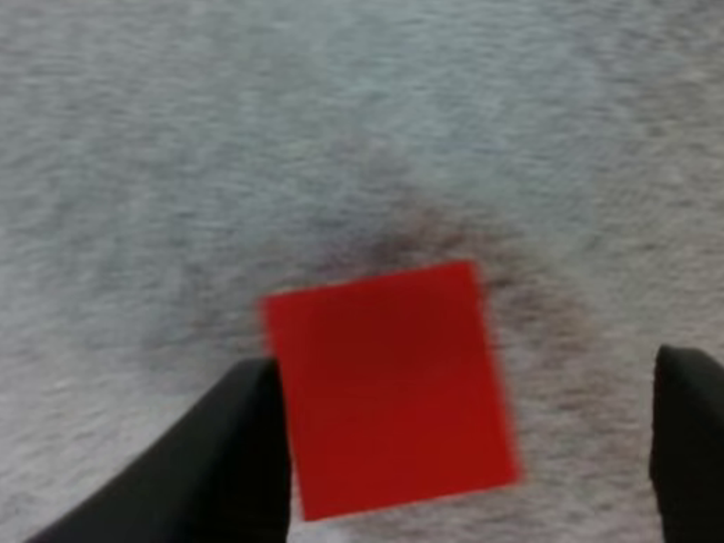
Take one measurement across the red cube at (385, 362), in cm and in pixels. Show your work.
Actual span ≈ 3.5 cm
Edges: (369, 277), (412, 503)
Span in pixels = √((412 − 369)² + (503 − 277)²) = 230 px
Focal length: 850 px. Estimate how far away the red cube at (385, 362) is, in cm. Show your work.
Distance = focal length × actual span ÷ span in pixels = 850 × 3.5 ÷ 230 = 12.9 cm
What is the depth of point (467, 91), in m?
0.17
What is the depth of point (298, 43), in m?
0.17
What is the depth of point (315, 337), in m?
0.13
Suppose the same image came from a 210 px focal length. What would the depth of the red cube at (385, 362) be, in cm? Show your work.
Distance = focal length × actual span ÷ span in pixels = 210 × 3.5 ÷ 230 = 3.2 cm
